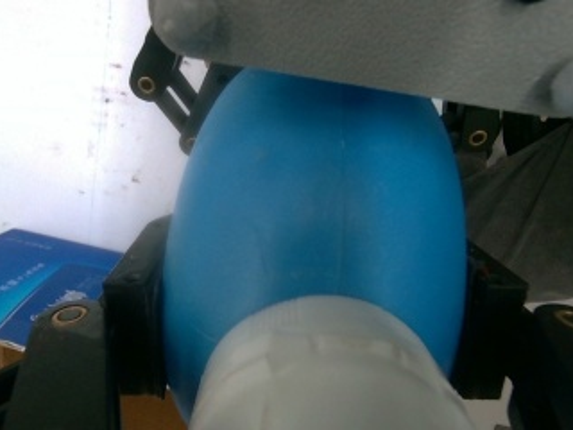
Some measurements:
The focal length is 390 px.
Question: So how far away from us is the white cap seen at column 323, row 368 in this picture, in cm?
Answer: Approximately 5.1 cm.

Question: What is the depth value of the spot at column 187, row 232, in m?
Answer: It's roughly 0.075 m from the lens.

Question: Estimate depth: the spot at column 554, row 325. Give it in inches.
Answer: It's 2.8 in away.

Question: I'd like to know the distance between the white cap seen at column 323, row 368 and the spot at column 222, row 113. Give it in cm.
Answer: It comes to 5.1 cm.

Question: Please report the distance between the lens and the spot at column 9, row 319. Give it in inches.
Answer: It's about 9.8 in away.

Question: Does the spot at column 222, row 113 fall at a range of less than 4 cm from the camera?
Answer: no

